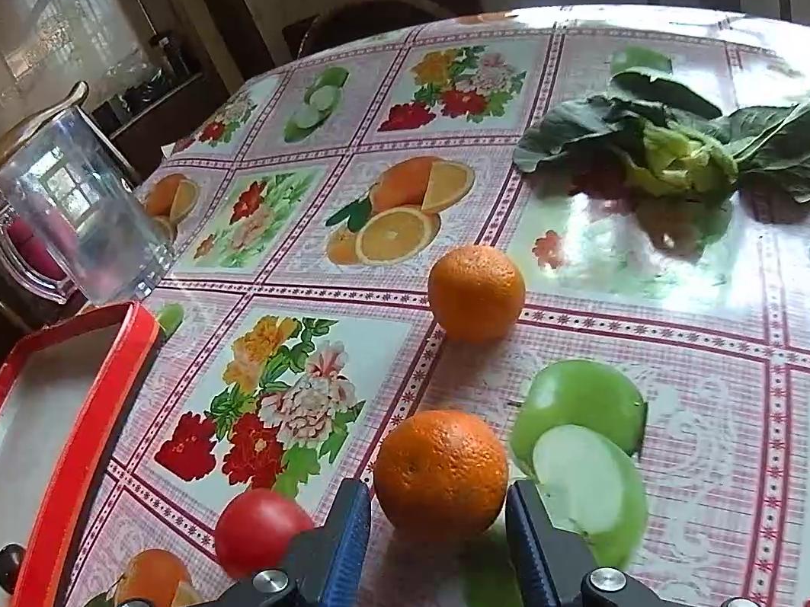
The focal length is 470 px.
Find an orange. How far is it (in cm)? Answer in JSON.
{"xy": [441, 467], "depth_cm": 11.1}
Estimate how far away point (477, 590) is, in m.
0.12
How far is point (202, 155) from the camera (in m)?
0.35
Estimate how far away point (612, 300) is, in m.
0.16
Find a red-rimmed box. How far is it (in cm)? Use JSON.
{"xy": [64, 384], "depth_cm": 25.6}
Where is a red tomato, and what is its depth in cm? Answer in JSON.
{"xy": [254, 529], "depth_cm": 12.0}
